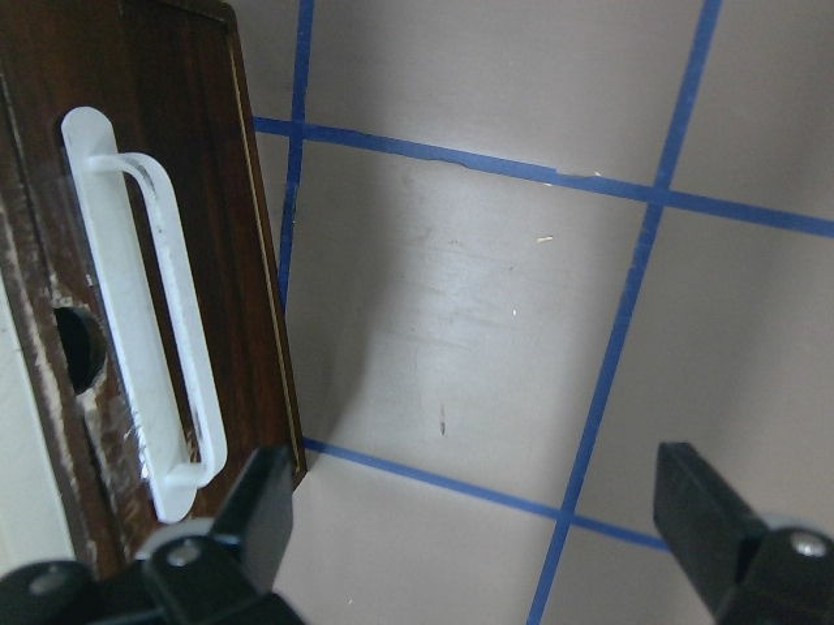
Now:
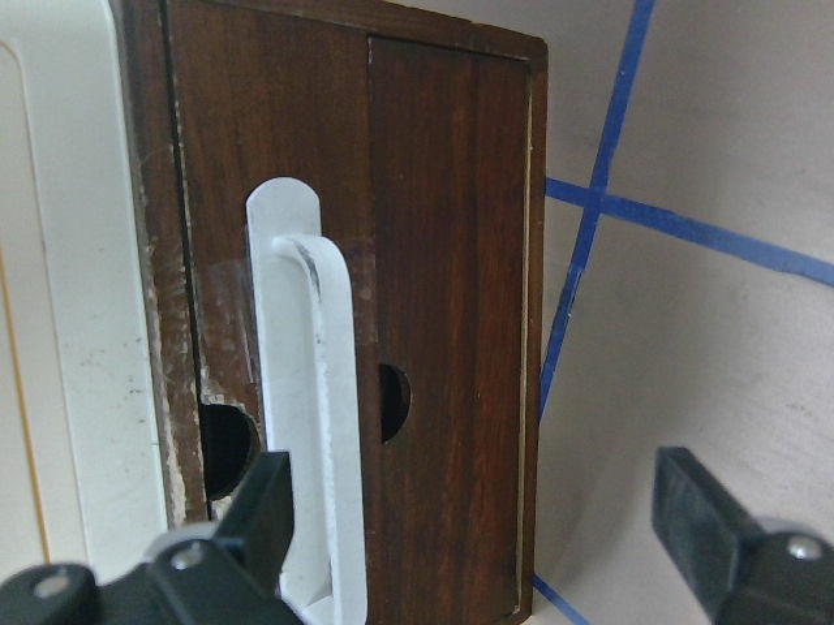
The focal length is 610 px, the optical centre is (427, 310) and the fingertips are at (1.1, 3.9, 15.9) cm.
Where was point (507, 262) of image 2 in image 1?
[240, 182]
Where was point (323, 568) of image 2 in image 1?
[175, 437]
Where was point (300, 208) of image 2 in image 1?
[103, 133]
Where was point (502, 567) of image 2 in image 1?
[282, 436]
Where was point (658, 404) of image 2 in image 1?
[371, 268]
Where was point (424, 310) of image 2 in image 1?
[194, 222]
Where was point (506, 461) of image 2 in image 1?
[269, 346]
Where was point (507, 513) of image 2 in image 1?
[277, 389]
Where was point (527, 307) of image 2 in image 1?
[259, 219]
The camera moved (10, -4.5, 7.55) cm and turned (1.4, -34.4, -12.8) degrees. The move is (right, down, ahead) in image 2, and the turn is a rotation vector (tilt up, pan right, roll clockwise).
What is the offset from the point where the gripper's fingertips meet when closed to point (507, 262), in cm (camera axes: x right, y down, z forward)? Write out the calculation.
In image 1: (240, 182)
Lens distortion: small
Without the rotation = (240, 182) rotated by (-1.4, 34.4, 12.8) degrees = (647, 200)
Shift in x = 647 − 507 = 140 px
Pixels from centre = 647 − 427 = 220 px
Depth = (focal length × move right − pixels from centre × move ahead) ÷ shift = (610 × 10 − 220 × 7.55) ÷ 140 = (6100 − 1661) ÷ 140 = 4439 ÷ 140 = 31.7 cm
Right of the camera = (x − centre x) × depth ÷ focal length = (507 − 427) × 31.7 ÷ 610 = 4.2 cm
Down from the camera = (y − centre y) × depth ÷ focal length = (262 − 310) × 31.7 ÷ 610 = -2.5 cm
From the fingertips = (right, down, depth) − fingertips = (4.2, -2.5, 31.7) − (1.1, 3.9, 15.9) = (3.1, -6.4, 15.8) cm
Between the fingers? no
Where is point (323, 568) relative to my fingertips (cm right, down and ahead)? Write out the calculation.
In image 1: (175, 437)
Lens distortion: small
Without the rotation = (175, 437) rotated by (-1.4, 34.4, 12.8) degrees = (531, 429)
Shift in x = 531 − 323 = 208 px
Pixels from centre = 531 − 427 = 104 px
Depth = (focal length × move right − pixels from centre × move ahead) ÷ shift = (610 × 10 − 104 × 7.55) ÷ 208 = (6100 − 785.2) ÷ 208 = 5314.8 ÷ 208 = 25.6 cm
Right of the camera = (x − centre x) × depth ÷ focal length = (323 − 427) × 25.6 ÷ 610 = -4.4 cm
Down from the camera = (y − centre y) × depth ÷ focal length = (568 − 310) × 25.6 ÷ 610 = 10.8 cm
From the fingertips = (right, down, depth) − fingertips = (-4.4, 10.8, 25.6) − (1.1, 3.9, 15.9) = (-5.5, 6.9, 9.7) cm
Between the fingers? no
